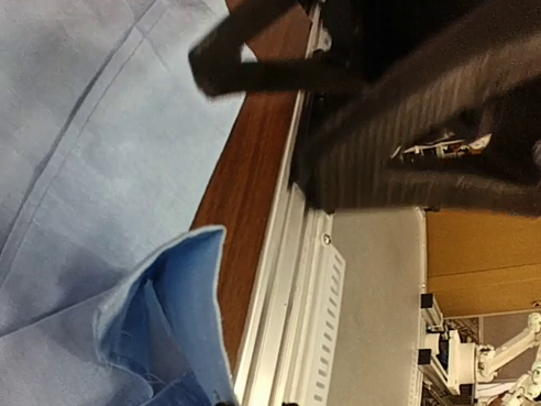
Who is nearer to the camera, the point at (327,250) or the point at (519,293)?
point at (327,250)
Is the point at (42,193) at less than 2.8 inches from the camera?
no
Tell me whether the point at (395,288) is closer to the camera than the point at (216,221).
no
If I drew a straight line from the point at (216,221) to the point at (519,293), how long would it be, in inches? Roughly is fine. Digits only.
109
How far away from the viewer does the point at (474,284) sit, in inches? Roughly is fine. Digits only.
90
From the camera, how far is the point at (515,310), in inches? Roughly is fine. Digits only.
93
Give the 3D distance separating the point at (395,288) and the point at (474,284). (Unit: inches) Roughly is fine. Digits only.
87
